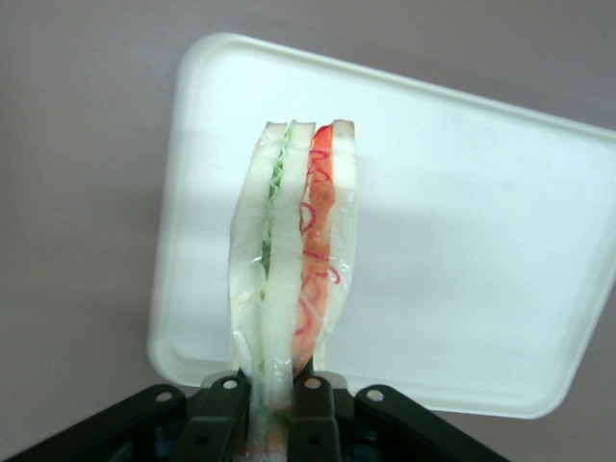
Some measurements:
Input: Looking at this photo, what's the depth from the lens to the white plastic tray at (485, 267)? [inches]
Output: It's about 12.5 in away.
